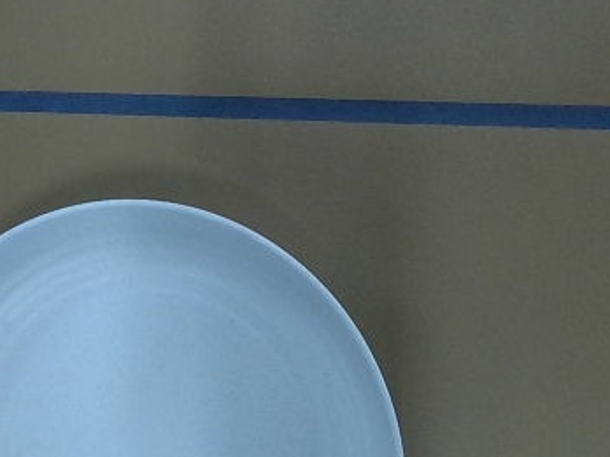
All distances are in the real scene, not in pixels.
(1) If I drew a straight line from the point at (547, 370) to the point at (512, 83), how long would it be?
Solution: 0.124 m
(2) Point to the blue plate, then give the depth in m.
Solution: (141, 412), 0.368 m
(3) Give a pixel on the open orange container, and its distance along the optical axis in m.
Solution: I don't see an open orange container.
